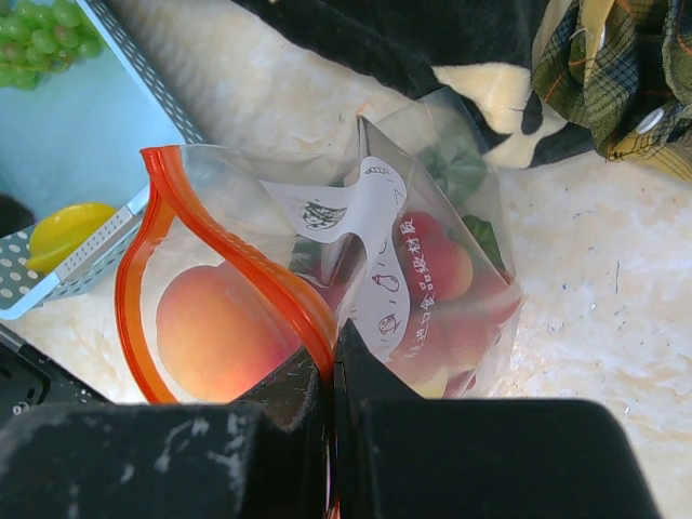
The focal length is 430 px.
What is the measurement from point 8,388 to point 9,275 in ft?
0.463

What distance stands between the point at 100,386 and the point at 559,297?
425 mm

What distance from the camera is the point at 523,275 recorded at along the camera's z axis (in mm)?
336

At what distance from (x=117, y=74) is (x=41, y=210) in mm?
152

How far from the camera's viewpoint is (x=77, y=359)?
1.352ft

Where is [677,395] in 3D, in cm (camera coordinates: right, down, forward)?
(25.3, 10.1, 31.9)

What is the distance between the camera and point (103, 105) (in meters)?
0.393

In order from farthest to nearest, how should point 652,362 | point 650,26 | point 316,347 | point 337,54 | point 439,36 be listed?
point 652,362 > point 337,54 > point 439,36 > point 650,26 > point 316,347

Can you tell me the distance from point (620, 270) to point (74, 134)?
49.4cm

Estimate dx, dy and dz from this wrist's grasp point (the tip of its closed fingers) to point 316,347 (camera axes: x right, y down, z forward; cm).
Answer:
(-0.4, 0.1, -4.4)

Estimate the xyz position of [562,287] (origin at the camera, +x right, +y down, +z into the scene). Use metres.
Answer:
(0.170, 0.019, 0.331)

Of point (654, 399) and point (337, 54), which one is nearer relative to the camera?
point (337, 54)

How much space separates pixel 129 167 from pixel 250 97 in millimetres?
131

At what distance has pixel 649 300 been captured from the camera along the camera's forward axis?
0.320m

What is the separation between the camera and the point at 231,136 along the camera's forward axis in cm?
37.5

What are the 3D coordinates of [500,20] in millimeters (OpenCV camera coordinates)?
(86, -135, 233)

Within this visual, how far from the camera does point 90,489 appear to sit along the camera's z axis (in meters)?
0.030

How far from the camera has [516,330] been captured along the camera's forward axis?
0.335 m

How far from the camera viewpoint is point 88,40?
0.377 meters

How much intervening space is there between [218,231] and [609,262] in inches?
12.28

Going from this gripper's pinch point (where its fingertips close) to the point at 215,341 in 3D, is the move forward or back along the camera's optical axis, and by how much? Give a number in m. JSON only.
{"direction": "forward", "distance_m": 0.040}

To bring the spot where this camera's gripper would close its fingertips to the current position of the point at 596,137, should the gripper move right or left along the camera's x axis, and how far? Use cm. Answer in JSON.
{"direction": "right", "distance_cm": 11.8}

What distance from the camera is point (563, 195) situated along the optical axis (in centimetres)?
32.8

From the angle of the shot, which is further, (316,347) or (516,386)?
(516,386)

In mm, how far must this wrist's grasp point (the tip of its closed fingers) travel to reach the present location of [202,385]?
81

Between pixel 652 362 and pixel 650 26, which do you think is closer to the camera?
pixel 650 26

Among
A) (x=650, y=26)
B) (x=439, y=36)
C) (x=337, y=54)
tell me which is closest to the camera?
(x=650, y=26)
